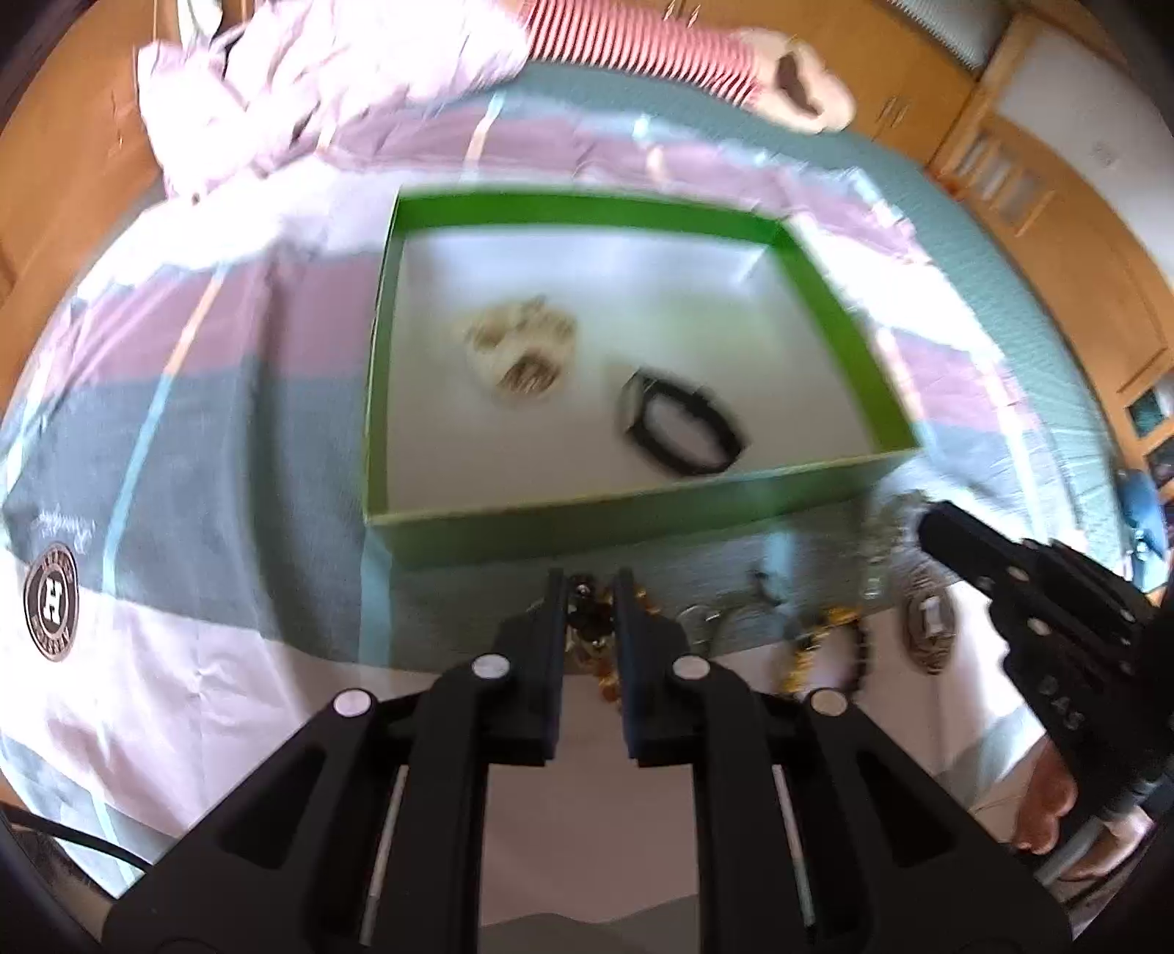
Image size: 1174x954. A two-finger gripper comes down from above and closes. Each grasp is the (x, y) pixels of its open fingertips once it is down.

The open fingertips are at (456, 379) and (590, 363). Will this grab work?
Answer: Yes

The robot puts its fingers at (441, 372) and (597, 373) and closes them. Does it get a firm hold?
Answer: Yes

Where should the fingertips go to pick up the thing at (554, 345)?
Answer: [[444, 346], [590, 360]]

